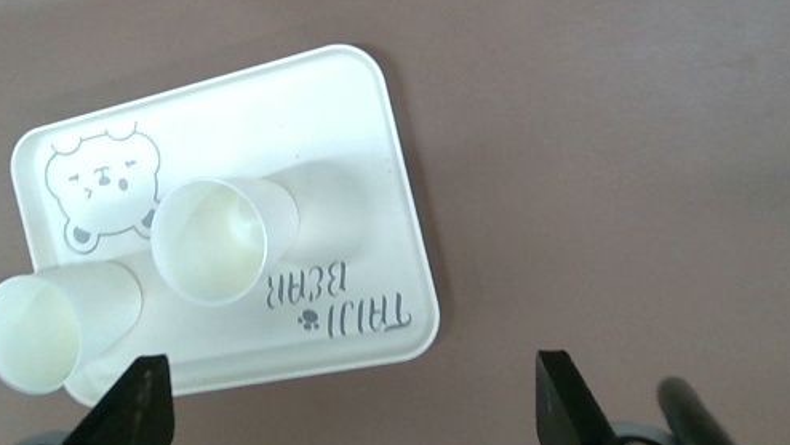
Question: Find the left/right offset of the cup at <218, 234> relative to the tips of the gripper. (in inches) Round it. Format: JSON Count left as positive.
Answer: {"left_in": 4}

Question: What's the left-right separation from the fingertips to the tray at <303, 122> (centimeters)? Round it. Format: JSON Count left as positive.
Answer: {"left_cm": 5}

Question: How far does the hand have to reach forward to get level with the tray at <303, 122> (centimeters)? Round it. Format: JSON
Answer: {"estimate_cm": 28}

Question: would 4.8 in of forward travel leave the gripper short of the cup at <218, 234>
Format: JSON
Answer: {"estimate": true}

